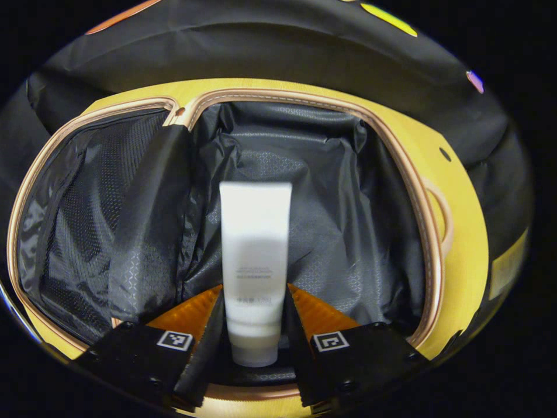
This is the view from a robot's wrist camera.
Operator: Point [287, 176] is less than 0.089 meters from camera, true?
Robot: no
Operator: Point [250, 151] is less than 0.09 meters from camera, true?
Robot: no
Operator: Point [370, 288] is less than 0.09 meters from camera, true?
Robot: no
